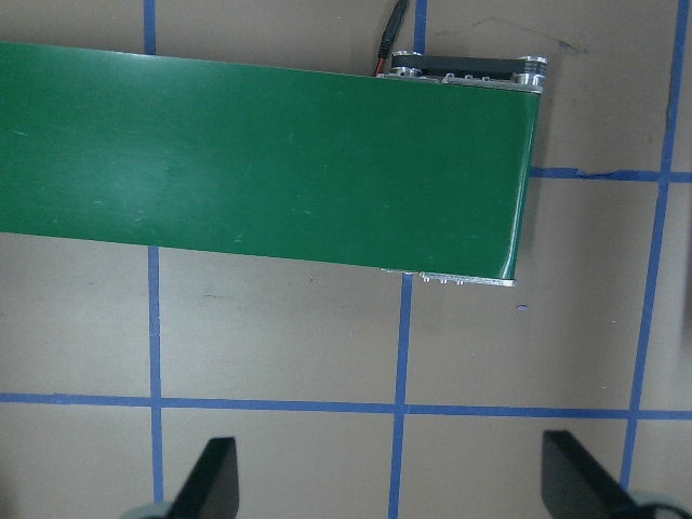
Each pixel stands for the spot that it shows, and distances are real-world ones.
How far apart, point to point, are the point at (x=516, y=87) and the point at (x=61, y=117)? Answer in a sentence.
Taking depth into account, the point at (x=516, y=87) and the point at (x=61, y=117) are 14.2 in apart.
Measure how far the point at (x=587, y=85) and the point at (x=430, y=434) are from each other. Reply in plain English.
Straight-line distance, the point at (x=587, y=85) to the point at (x=430, y=434): 14.4 in.
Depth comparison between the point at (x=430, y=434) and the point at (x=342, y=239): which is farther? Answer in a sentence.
Of the point at (x=430, y=434) and the point at (x=342, y=239), the camera is farther from the point at (x=430, y=434).
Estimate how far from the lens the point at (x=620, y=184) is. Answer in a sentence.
The distance from the camera to the point at (x=620, y=184) comes out to 18.5 in.
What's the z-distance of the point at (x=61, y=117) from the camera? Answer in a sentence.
The range from the camera to the point at (x=61, y=117) is 15.6 in.
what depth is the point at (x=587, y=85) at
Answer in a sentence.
The range from the camera to the point at (x=587, y=85) is 18.0 in.
